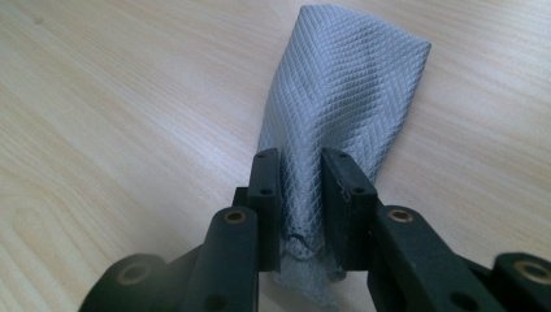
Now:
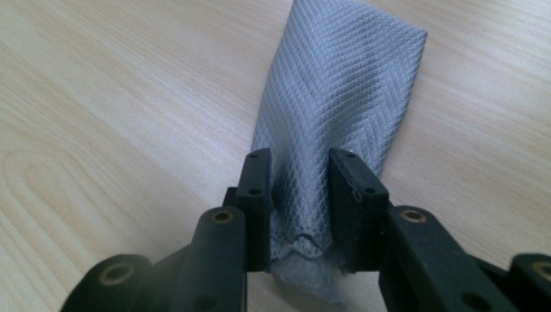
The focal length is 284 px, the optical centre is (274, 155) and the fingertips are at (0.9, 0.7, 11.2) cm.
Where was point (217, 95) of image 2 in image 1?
[207, 130]
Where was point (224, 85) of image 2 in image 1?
[214, 119]
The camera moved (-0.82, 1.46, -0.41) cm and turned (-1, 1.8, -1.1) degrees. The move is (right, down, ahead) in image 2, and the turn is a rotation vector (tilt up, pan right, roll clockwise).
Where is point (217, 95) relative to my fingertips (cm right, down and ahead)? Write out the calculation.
Same point in image 1: (207, 130)
Lens distortion: small
With the camera's turn undone = (207, 130) rotated by (1, -1.8, 1.1) degrees = (198, 123)
Disparity in y = 123 - 95 = 28 px
Pixels from centre = 123 - 155 = -32 px
Depth = (focal length * move down - pixels from centre * move ahead) / disparity = (284 * 1.46 - (-32) * (-0.41)) / 28 = (414.64 - 13.12) / 28 = 401.52 / 28 = 14.3 cm
Right of the camera = (x - centre x) * depth / focal length = (217 - 274) * 14.3 / 284 = -2.9 cm
Down from the camera = (y - centre y) * depth / focal length = (95 - 155) * 14.3 / 284 = -3.0 cm
From the fingertips = (right, down, depth) - fingertips = (-2.9, -3.0, 14.3) - (0.9, 0.7, 11.2) = (-3.8, -3.7, 3.1) cm
Between the fingers? no
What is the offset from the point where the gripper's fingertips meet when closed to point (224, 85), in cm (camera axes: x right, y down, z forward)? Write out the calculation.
Same point in image 1: (214, 119)
Lens distortion: small
With the camera's turn undone = (214, 119) rotated by (1, -1.8, 1.1) degrees = (205, 112)
Disparity in y = 112 - 85 = 27 px
Pixels from centre = 112 - 155 = -43 px
Depth = (focal length * move down - pixels from centre * move ahead) / disparity = (284 * 1.46 - (-43) * (-0.41)) / 27 = (414.64 - 17.63) / 27 = 397.01 / 27 = 14.7 cm
Right of the camera = (x - centre x) * depth / focal length = (224 - 274) * 14.7 / 284 = -2.6 cm
Down from the camera = (y - centre y) * depth / focal length = (85 - 155) * 14.7 / 284 = -3.6 cm
From the fingertips = (right, down, depth) - fingertips = (-2.6, -3.6, 14.7) - (0.9, 0.7, 11.2) = (-3.5, -4.3, 3.5) cm
Between the fingers? no
